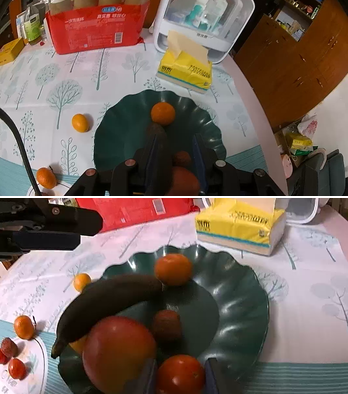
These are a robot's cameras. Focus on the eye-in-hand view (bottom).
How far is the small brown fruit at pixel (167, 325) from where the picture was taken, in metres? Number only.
0.18
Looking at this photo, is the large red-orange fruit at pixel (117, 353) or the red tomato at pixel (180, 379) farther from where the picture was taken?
large red-orange fruit
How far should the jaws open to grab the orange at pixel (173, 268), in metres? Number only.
0.05
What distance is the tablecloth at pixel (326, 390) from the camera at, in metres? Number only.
0.13
